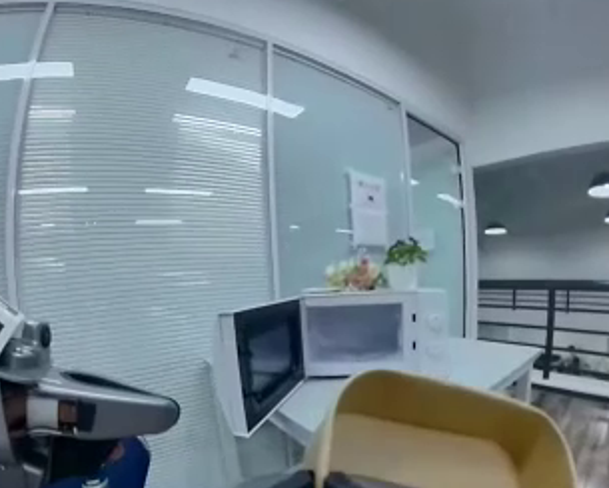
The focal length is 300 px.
Taking 40 inches as the threshold, is the spot at pixel (174,123) beyond it from the camera? Yes or no?
Answer:
Yes.
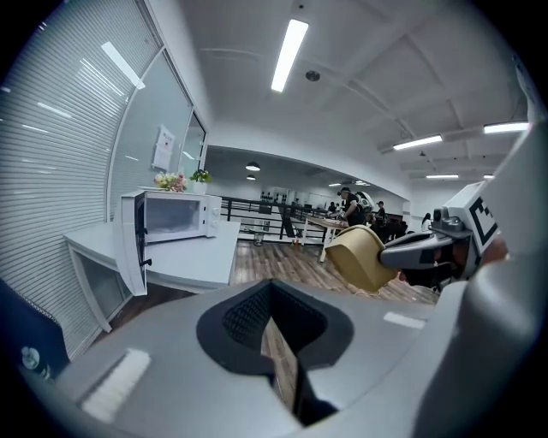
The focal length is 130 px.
Taking 60 inches as the threshold, is the spot at pixel (318,141) beyond it from the camera? Yes or no?
Answer:
Yes.
